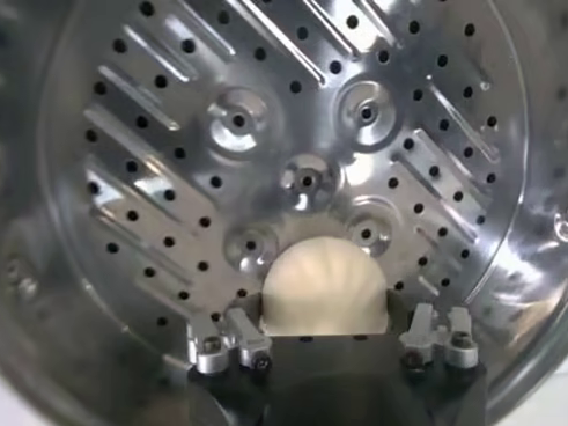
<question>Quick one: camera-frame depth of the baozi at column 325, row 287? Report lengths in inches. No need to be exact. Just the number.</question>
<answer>9</answer>
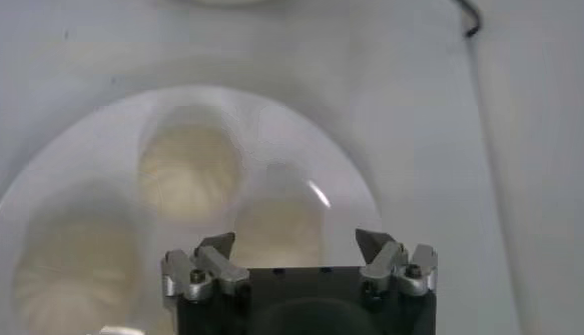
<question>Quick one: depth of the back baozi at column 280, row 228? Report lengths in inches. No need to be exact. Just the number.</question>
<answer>12</answer>
